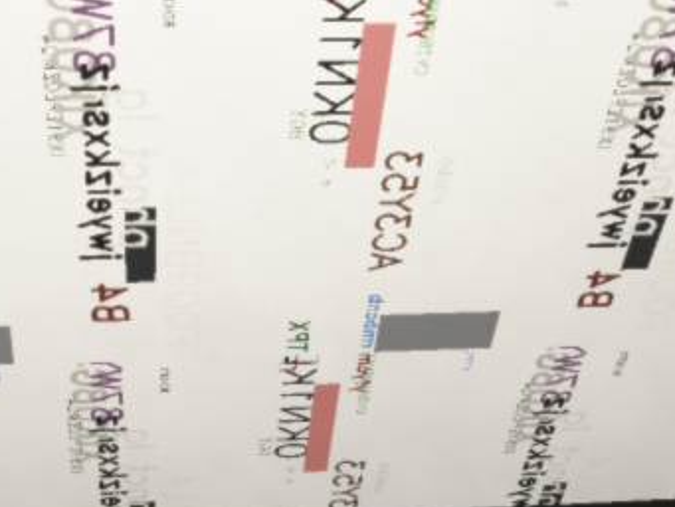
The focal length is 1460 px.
farther from camera (the spot at x=398, y=504 vs the spot at x=483, y=58) - The spot at x=398, y=504.
farther from camera (the spot at x=513, y=163 vs the spot at x=388, y=361) - The spot at x=388, y=361.
the spot at x=408, y=167 z-depth - 313 mm.
measured depth of the spot at x=658, y=185 - 326 mm.
the spot at x=355, y=199 depth value - 318 mm.
